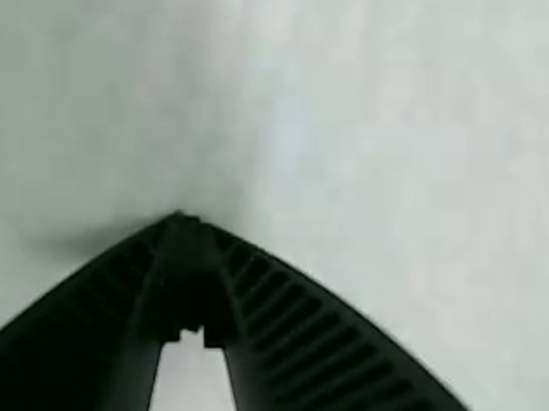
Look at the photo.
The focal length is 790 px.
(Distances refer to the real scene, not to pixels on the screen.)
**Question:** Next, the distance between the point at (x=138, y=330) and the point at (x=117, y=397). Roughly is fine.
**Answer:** 12 mm

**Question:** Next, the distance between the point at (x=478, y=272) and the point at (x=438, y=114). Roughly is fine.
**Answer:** 29 mm

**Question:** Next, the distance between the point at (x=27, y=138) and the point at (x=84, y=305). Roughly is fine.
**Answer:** 32 mm

